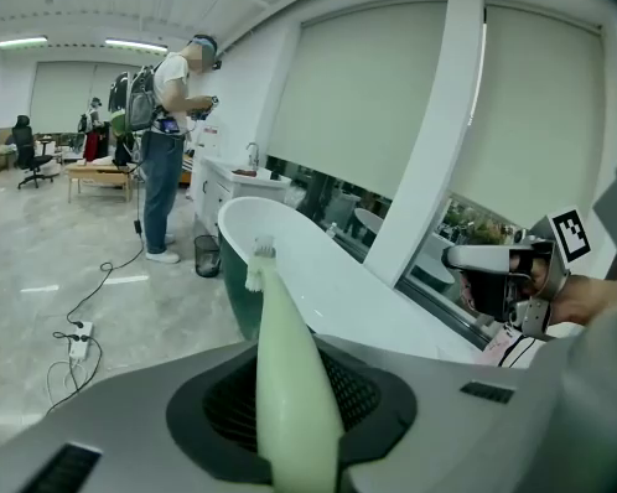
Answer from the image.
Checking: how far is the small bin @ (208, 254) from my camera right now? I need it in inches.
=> 48.9 inches
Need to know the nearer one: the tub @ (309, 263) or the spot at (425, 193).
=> the spot at (425, 193)
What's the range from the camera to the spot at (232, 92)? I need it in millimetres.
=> 2055 millimetres
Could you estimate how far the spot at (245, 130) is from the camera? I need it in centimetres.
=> 184.1 centimetres
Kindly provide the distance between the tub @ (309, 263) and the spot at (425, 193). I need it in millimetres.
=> 812 millimetres
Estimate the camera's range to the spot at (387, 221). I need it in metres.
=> 0.997 metres
